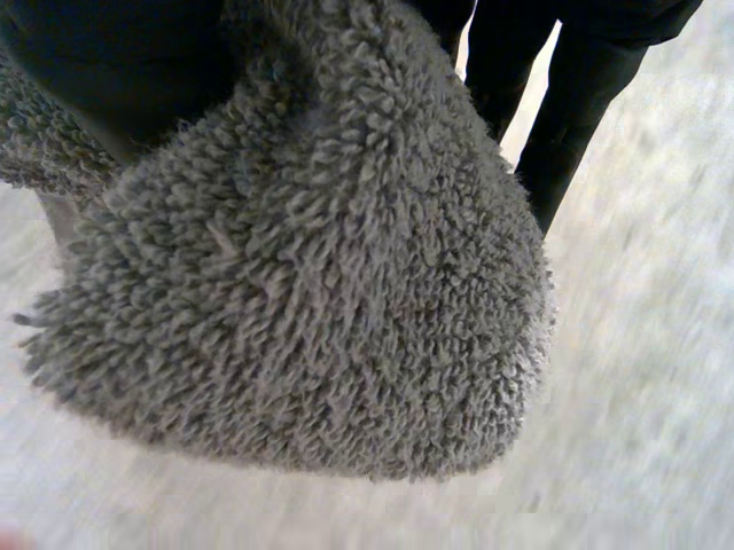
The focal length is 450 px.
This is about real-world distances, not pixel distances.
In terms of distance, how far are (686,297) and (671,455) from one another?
172mm

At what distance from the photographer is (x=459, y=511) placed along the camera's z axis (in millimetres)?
423

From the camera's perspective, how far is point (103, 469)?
1.393ft

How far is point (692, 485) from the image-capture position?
17.17 inches

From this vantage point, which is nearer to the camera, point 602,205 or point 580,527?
point 580,527

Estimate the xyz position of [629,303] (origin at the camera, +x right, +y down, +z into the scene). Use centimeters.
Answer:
(29.3, 3.5, 49.4)

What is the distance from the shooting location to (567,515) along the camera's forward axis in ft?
1.393

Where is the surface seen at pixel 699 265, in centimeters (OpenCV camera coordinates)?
(38.4, -0.7, 51.1)

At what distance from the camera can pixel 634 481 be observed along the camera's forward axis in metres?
0.436

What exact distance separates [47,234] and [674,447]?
0.698 meters

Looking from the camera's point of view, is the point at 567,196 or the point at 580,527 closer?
the point at 580,527

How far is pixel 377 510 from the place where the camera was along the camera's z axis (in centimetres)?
42.1

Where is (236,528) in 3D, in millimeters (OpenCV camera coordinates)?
(-116, 238, 413)

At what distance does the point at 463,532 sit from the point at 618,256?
340mm

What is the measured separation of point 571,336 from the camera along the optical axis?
48.0 cm

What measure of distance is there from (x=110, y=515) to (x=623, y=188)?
2.123 ft

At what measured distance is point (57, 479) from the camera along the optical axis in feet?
1.379

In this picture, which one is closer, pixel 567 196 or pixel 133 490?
pixel 133 490

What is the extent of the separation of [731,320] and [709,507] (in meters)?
0.197

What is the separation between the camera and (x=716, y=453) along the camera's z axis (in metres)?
0.446

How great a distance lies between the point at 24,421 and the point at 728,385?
28.06 inches
